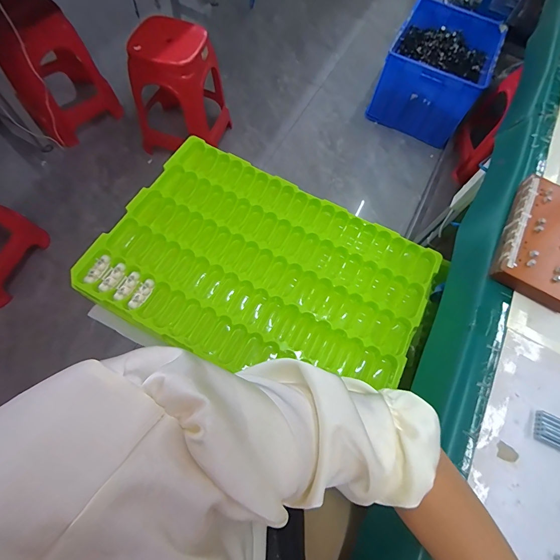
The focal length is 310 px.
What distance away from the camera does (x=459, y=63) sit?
166.1 cm

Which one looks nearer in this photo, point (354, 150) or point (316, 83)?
point (354, 150)

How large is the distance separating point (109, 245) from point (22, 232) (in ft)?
3.198

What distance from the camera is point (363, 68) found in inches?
77.33

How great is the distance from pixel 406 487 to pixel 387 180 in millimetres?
1624

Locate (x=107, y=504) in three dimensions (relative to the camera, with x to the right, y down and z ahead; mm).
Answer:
(-76, 98, 135)

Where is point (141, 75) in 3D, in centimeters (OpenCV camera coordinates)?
(-55.8, -82.3, 124.2)

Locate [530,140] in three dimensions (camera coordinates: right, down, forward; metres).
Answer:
(0.509, -0.284, 0.628)

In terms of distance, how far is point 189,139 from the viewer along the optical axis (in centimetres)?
66.8

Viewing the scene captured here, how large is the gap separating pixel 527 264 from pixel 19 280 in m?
1.592

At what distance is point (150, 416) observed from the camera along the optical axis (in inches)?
6.33

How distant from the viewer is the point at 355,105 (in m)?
1.869

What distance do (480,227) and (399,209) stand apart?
3.366ft

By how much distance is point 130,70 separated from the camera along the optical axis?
49.05 inches

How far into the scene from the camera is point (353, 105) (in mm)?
1871

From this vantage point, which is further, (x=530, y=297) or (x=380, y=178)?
(x=380, y=178)

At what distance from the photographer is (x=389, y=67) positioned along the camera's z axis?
158.2 centimetres

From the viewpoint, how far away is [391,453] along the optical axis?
9.61 inches

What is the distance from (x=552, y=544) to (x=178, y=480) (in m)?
0.454

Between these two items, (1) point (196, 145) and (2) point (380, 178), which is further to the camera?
(2) point (380, 178)

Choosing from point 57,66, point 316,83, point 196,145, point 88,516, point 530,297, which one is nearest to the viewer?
point 88,516

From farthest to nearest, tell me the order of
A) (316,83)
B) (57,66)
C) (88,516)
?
1. (316,83)
2. (57,66)
3. (88,516)

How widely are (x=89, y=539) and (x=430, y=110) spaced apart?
198.9cm
